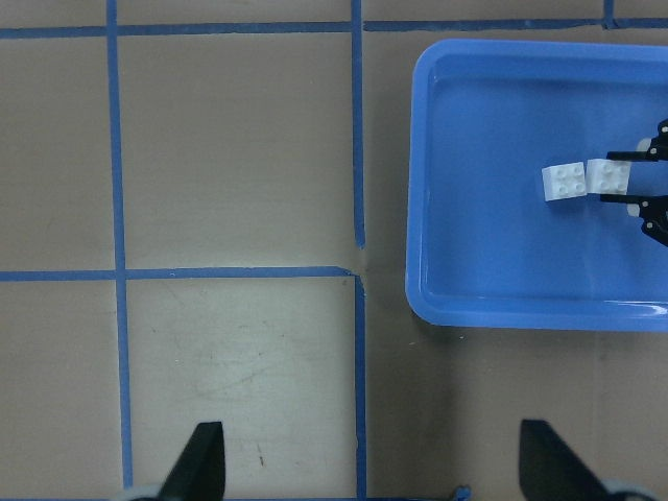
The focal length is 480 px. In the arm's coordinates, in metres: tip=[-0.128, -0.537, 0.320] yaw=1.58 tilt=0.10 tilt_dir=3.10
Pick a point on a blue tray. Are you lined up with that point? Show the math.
Blue tray: at (499, 256)
Spot straight below the gripper: (350, 305)
Error right in the image ≈ 0.149 m
Error up in the image ≈ 0.048 m
Image right, in the arm's axes = (cos(yaw), sin(yaw)) = (cos(1.58), sin(1.58)) = (-0.009, 1.000)
Image up, in the arm's axes = (-sin(yaw), cos(yaw)) = (-1.000, -0.009)
Move = error right × image right + error up × image up = 0.149 × (-0.009, 1.000) + 0.048 × (-1.000, -0.009) = (-0.049, 0.149) m
Goal = tip + move = (-0.128, -0.537) + (-0.049, 0.149) = (-0.177, -0.388) m
Length of the move = √((-0.049)² + 0.149²) = 0.157 m
Lined up (within 0.02 m)? 0.157 ≥ 0.02, so no
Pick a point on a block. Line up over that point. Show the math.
Block: at (565, 182)
Spot straight below the gripper: (350, 305)
Error right in the image ≈ 0.205 m
Error up in the image ≈ 0.117 m
Image right, in the arm's axes = (cos(yaw), sin(yaw)) = (cos(1.58), sin(1.58)) = (-0.009, 1.000)
Image up, in the arm's axes = (-sin(yaw), cos(yaw)) = (-1.000, -0.009)
Move = error right × image right + error up × image up = 0.205 × (-0.009, 1.000) + 0.117 × (-1.000, -0.009) = (-0.119, 0.204) m
Goal = tip + move = (-0.128, -0.537) + (-0.119, 0.204) = (-0.247, -0.333) m
Length of the move = √((-0.119)² + 0.204²) = 0.236 m
Lined up before the move (within 0.02 m)? 0.236 ≥ 0.02, so no
